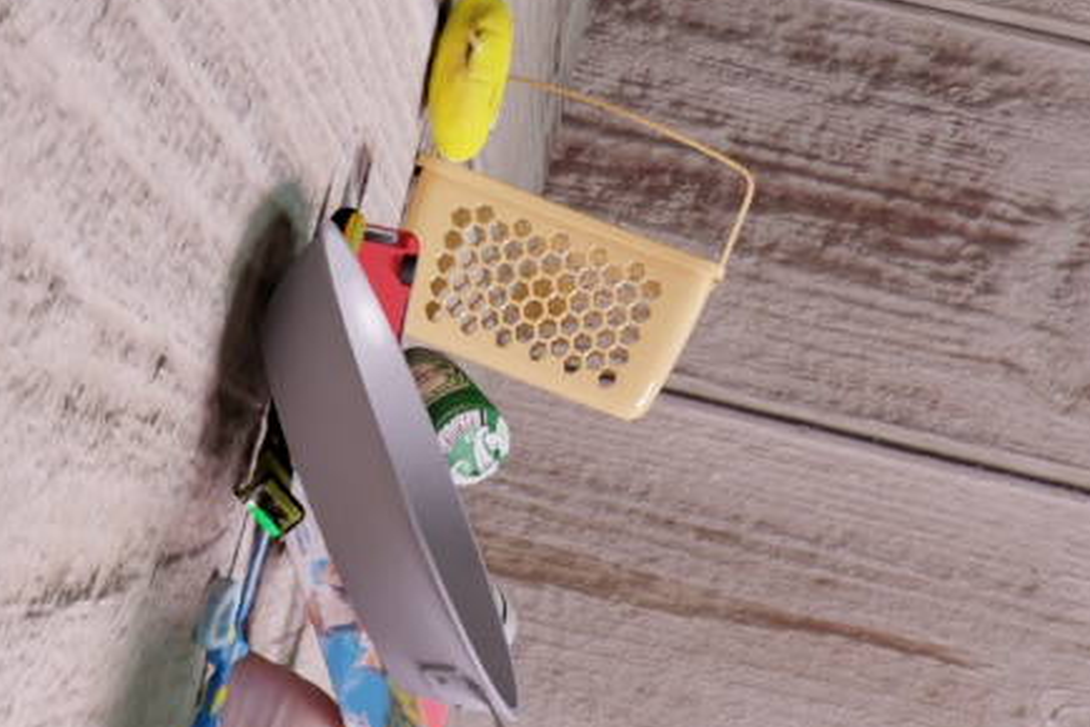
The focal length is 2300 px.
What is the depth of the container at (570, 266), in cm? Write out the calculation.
Edges: (415, 162), (724, 275)
Actual size ≈ 19.2 cm
Size in the image = √((724 - 415)² + (275 - 162)²) = 329 px
Distance = focal length × actual size / size in the image = 2300 × 19.2 / 329 = 134.2 cm
